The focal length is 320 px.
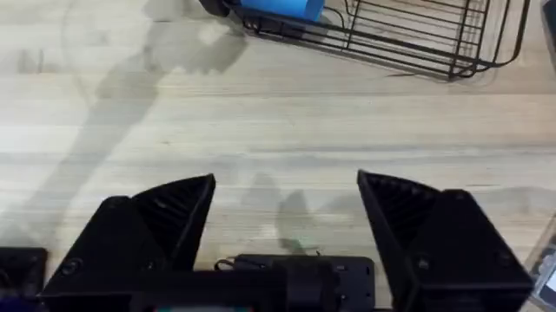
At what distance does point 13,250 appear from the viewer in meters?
0.484

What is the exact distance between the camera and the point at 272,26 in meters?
0.521

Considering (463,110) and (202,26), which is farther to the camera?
(202,26)

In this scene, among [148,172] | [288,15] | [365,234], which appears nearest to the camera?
[288,15]

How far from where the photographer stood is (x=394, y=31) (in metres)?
0.505

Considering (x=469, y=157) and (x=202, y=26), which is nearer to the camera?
(x=469, y=157)

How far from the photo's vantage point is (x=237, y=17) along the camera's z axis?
52.9 centimetres

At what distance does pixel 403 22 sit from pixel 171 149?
420mm

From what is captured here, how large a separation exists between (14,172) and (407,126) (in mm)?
629

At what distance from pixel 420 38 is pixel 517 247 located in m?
0.338

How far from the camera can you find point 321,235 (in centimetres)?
46.5

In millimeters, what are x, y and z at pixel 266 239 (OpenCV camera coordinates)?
(-23, 131, 470)

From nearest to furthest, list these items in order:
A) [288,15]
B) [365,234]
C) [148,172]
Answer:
[288,15], [365,234], [148,172]

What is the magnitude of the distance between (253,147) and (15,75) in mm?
433

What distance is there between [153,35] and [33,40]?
21.6cm

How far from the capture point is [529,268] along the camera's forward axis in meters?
0.436

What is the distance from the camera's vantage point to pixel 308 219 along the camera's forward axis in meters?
0.470

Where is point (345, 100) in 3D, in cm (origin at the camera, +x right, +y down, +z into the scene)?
(9.9, -8.0, 49.4)

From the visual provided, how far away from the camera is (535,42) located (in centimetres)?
48.6

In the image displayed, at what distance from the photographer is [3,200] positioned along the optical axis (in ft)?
1.672

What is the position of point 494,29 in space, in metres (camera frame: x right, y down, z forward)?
(0.332, -0.190, 0.494)

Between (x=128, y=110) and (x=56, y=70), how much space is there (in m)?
0.152

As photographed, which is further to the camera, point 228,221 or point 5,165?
point 5,165
